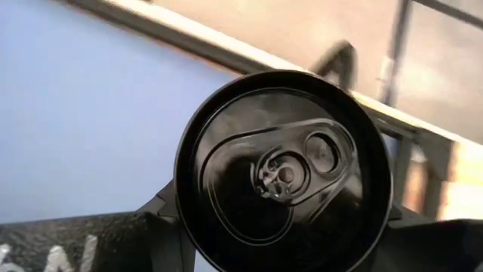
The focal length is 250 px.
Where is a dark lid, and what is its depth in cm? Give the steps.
Pixel: (284, 185)
Edge pixels: (175, 172), (388, 170)
Apparent size = sqrt((388 - 175)^2 + (172 - 170)^2) = 213 px
Actual size: about 6.1 cm
Depth = focal length * actual size / apparent size = 250 * 6.1 / 213 = 7.2 cm
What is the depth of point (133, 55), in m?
0.32
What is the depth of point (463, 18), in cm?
133.8
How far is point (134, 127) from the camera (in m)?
0.30
